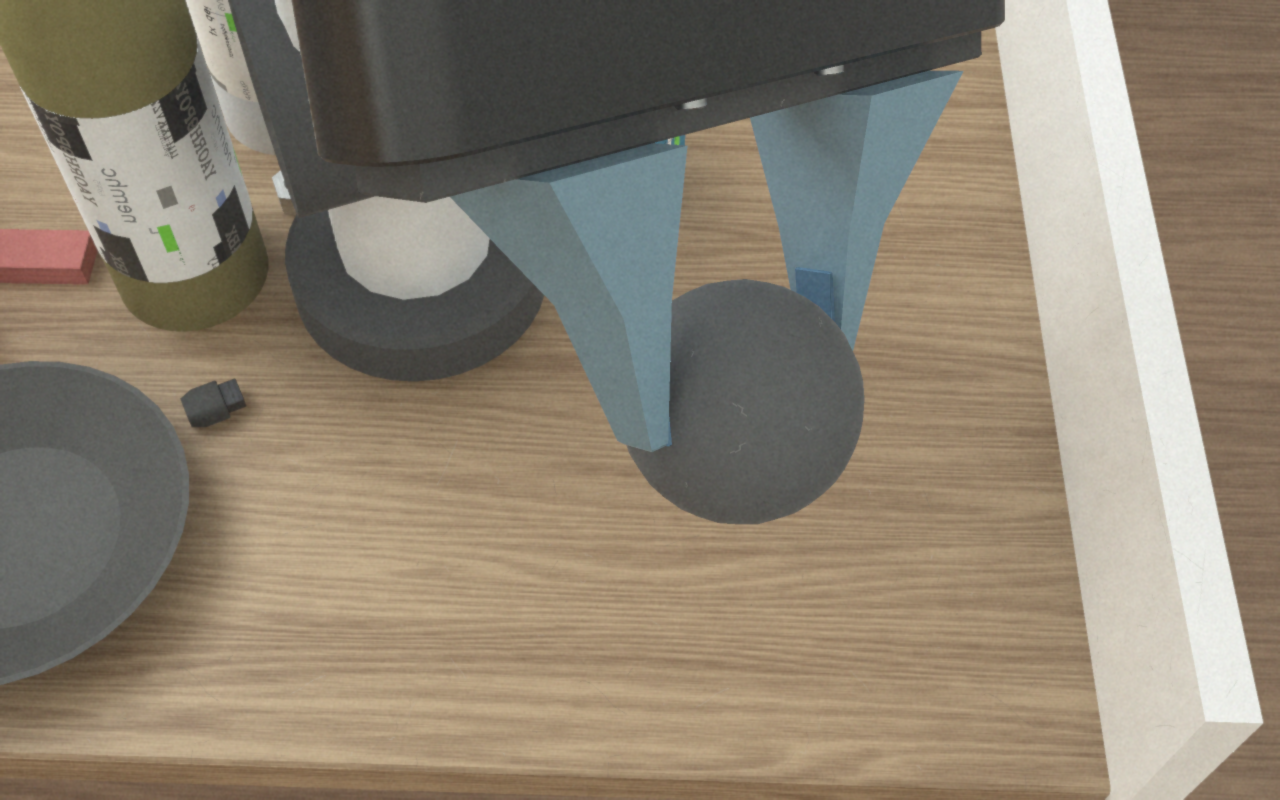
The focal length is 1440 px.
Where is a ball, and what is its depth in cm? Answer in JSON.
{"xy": [754, 404], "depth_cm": 23.8}
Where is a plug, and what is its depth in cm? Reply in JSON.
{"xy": [212, 402], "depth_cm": 68.3}
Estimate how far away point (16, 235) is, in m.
0.735
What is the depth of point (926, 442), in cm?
69.0
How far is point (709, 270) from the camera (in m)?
0.745
